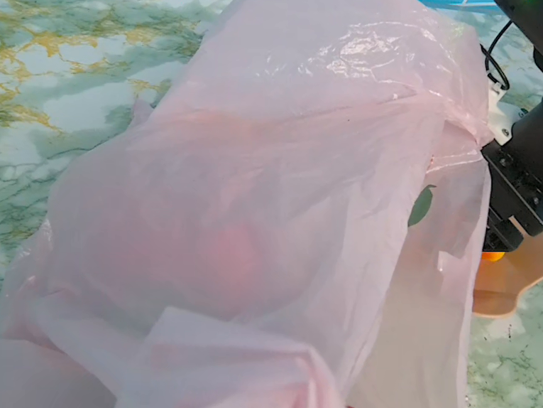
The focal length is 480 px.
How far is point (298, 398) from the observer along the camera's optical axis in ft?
0.28

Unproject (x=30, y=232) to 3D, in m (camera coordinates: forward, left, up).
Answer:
(0.362, 0.170, -0.017)

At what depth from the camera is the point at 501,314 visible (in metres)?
0.39

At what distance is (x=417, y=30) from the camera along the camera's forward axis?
10.44 inches

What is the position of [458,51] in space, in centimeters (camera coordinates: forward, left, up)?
(27.2, -11.3, 8.6)

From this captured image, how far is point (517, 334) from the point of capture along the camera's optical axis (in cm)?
39.0

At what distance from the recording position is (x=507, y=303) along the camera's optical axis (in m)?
0.37

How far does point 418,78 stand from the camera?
25.3cm

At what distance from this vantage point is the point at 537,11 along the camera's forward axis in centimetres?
26.2

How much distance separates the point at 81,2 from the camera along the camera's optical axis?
497 mm

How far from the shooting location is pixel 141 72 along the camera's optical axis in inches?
18.24

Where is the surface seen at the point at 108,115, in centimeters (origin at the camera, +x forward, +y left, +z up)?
(42.9, 13.9, 7.5)
